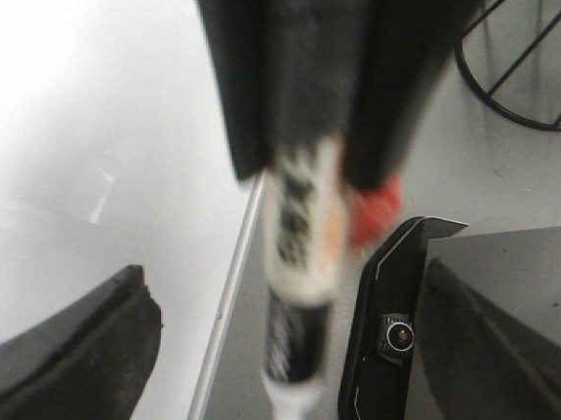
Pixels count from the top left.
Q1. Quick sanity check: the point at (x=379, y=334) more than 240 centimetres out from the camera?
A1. No.

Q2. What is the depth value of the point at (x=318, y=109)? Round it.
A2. 7 centimetres.

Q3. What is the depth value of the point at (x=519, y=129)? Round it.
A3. 138 centimetres.

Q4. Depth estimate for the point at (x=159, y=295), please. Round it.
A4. 35 centimetres.

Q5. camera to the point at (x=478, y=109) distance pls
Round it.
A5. 137 centimetres.

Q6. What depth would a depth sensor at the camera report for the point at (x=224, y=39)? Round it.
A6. 7 centimetres.

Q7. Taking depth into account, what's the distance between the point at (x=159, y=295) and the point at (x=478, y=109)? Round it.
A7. 126 centimetres.

